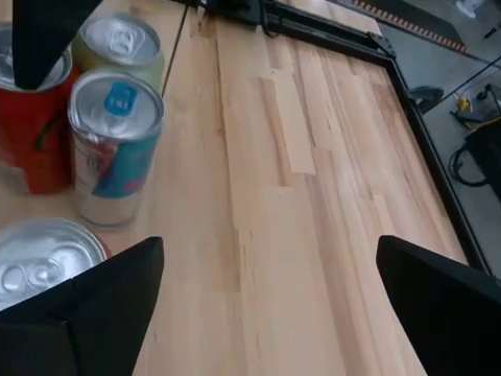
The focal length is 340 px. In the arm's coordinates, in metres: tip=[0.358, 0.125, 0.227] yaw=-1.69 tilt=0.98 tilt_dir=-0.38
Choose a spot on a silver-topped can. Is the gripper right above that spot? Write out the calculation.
Silver-topped can: pixel (32, 266)
Where the gripper would land: (157, 348)
Gap right in the image ~ -0.081 m
Gap up in the image ~ 0.007 m
Image right, in the arm's axes = (cos(yaw), sin(yaw)) = (cos(-1.69), sin(-1.69)) = (-0.119, -0.993)
Image up, in the arm's axes = (-sin(yaw), cos(yaw)) = (0.993, -0.119)
Move = gap right * image right + gap up * image up = -0.081 * (-0.119, -0.993) + 0.007 * (0.993, -0.119) = (0.017, 0.080) m
Target = tip + move = (0.358, 0.125) + (0.017, 0.080) = (0.375, 0.205) m
Distance to move = sqrt(0.017**2 + 0.080**2) = 0.082 m
Lined up (within 0.02 m)? 0.082 >= 0.02, so no
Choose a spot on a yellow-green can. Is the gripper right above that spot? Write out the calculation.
Yellow-green can: pixel (126, 42)
Where the gripper would land: (157, 348)
Gap right in the image ~ -0.071 m
Gap up in the image ~ 0.168 m
Image right, in the arm's axes = (cos(yaw), sin(yaw)) = (cos(-1.69), sin(-1.69)) = (-0.119, -0.993)
Image up, in the arm's axes = (-sin(yaw), cos(yaw)) = (0.993, -0.119)
Move = gap right * image right + gap up * image up = -0.071 * (-0.119, -0.993) + 0.168 * (0.993, -0.119) = (0.175, 0.051) m
Target = tip + move = (0.358, 0.125) + (0.175, 0.051) = (0.533, 0.176) m
Distance to move = sqrt(0.175**2 + 0.051**2) = 0.182 m
Lined up (within 0.02 m)? 0.182 >= 0.02, so no
